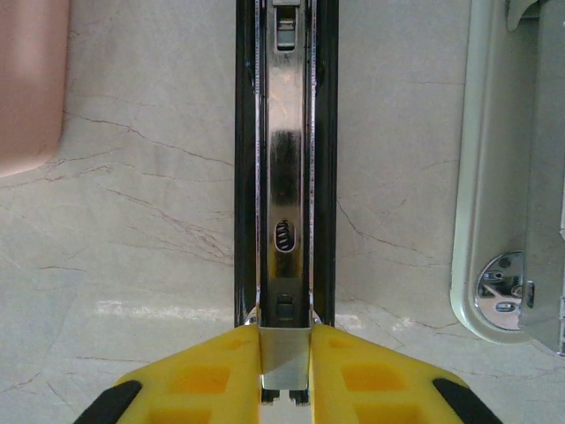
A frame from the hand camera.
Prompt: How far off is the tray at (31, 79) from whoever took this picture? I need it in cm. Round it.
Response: 11 cm.

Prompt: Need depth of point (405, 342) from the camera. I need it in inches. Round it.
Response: 5 in.

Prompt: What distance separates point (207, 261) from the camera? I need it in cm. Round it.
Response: 13 cm.

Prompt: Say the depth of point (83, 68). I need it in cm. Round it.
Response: 12 cm.

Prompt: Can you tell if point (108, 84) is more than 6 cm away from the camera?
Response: Yes.

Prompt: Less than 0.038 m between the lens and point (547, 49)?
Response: No.

